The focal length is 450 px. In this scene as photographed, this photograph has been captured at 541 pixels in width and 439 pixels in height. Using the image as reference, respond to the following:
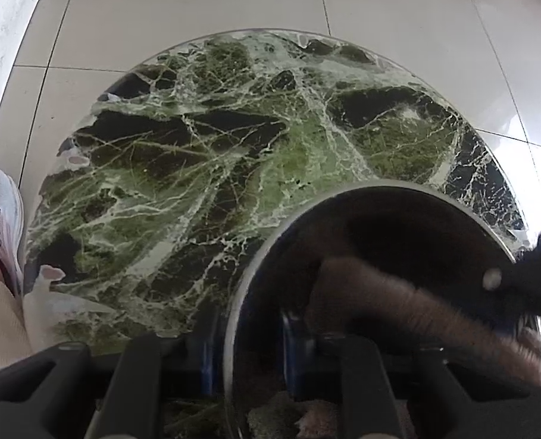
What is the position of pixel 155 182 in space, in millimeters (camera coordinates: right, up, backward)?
(-52, 17, -196)

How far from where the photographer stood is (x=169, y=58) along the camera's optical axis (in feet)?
0.731

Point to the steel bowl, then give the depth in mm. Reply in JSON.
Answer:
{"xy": [394, 232], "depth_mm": 156}

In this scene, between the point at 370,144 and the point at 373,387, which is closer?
the point at 373,387

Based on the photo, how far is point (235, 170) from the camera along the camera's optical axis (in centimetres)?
21.0

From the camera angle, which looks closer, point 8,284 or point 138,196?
point 138,196

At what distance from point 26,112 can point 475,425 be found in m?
0.836

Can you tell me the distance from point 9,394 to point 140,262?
110 millimetres

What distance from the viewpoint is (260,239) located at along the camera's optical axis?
0.656 feet

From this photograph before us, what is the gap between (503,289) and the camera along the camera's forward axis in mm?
153

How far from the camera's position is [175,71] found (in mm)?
221

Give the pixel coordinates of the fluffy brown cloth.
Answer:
[418,304]

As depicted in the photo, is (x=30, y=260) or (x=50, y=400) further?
(x=30, y=260)

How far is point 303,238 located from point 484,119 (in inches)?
43.32

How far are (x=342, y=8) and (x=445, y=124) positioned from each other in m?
0.920

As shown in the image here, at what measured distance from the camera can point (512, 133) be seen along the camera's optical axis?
108.4 centimetres

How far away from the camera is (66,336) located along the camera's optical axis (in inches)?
6.35

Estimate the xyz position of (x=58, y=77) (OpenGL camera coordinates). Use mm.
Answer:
(-406, 273, -750)

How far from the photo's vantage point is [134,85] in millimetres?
211
